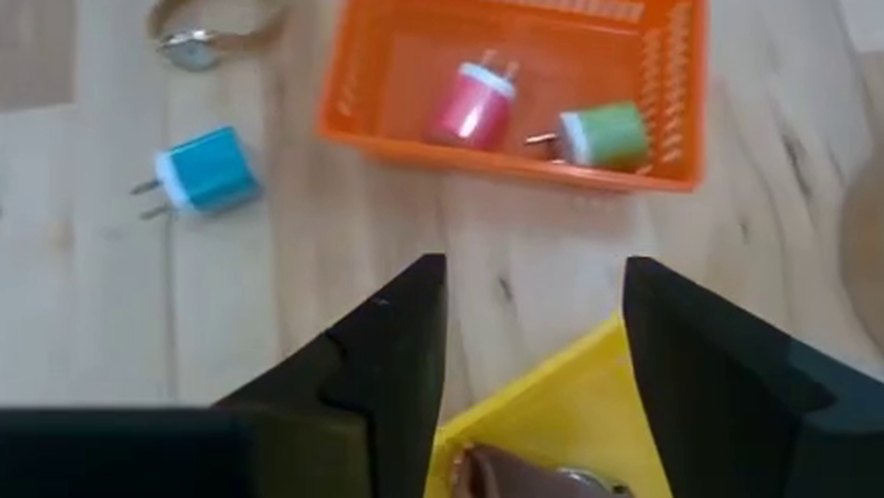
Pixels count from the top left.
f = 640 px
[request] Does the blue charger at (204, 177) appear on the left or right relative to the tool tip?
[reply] Left for the blue charger at (204, 177).
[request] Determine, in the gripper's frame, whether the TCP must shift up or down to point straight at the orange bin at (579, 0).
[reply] Shift up.
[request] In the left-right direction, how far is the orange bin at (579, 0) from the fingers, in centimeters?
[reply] 3.9 cm right, approximately.
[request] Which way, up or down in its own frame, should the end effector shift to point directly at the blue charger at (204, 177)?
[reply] Shift down.
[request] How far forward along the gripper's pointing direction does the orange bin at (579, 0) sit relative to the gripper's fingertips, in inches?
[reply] The orange bin at (579, 0) is 8.9 in ahead.
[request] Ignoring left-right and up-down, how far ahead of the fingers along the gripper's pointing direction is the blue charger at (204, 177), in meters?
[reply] Looks like 0.153 m.
